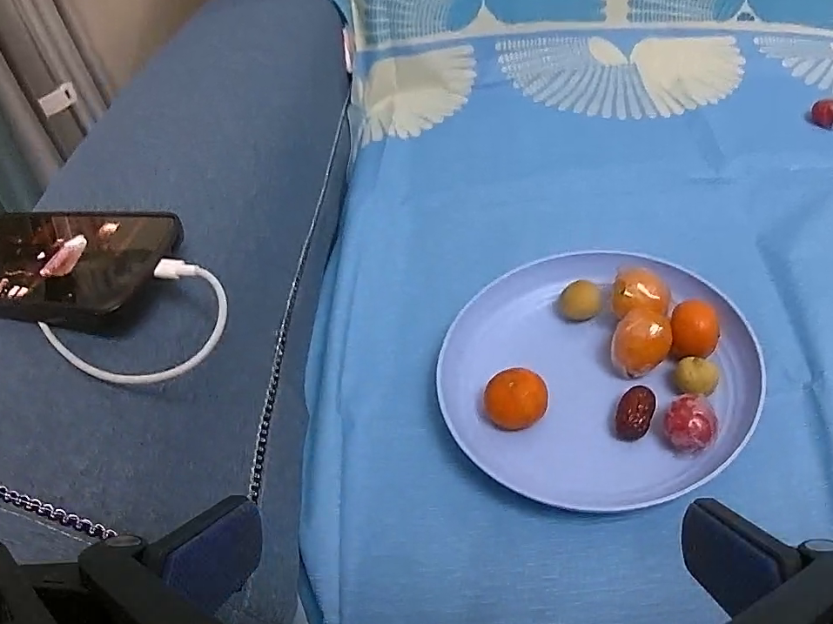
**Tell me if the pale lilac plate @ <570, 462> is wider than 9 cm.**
Yes.

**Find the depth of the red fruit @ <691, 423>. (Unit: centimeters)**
Roughly 34.1 cm.

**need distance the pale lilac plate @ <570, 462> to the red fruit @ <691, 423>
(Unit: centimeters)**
Roughly 7.2 cm.

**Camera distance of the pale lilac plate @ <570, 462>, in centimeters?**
Roughly 36.3 cm.

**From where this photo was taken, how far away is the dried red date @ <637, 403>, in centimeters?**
Roughly 36.3 cm.

